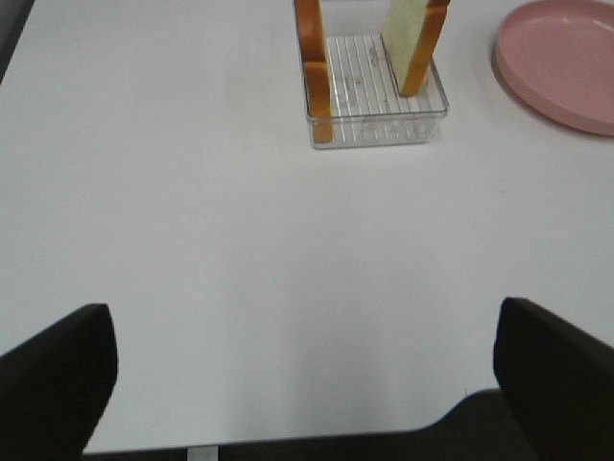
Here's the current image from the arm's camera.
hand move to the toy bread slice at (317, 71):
right 0.6 inches; up 1.5 inches; forward 12.5 inches
